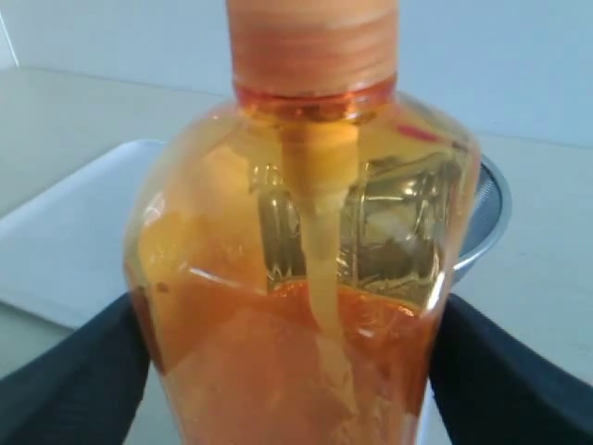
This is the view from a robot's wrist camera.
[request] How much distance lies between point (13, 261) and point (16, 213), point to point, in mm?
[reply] ~83 mm
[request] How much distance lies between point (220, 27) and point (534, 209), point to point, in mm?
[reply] ~450 mm
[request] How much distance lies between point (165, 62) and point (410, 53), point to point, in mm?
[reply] ~371 mm
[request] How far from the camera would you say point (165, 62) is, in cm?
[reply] Close to 69.7 cm.
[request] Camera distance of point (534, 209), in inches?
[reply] The depth is 16.3 in.
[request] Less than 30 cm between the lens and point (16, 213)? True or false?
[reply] false
